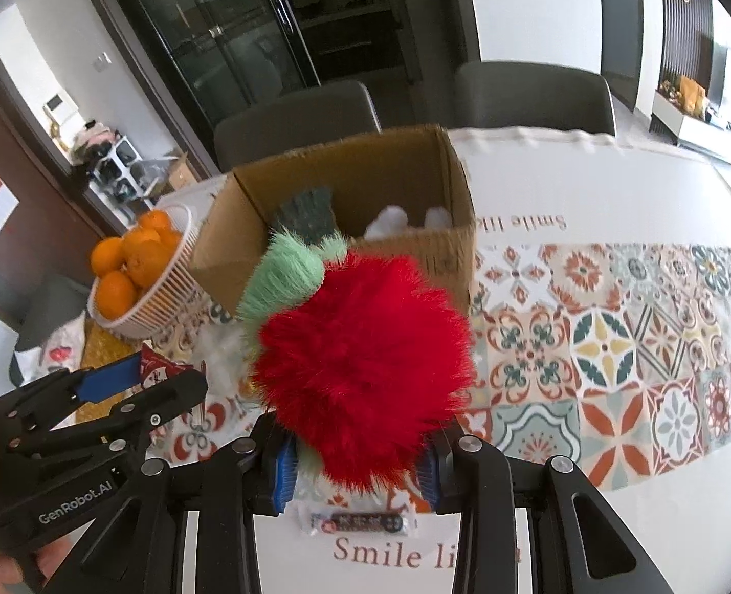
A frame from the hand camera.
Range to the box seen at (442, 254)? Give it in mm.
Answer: 205
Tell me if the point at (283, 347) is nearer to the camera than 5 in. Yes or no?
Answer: Yes.
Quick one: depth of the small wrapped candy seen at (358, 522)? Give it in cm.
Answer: 22.1
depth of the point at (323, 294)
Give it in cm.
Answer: 7.9
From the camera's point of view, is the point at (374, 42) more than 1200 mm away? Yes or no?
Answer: Yes.
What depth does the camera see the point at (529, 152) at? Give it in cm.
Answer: 44.5
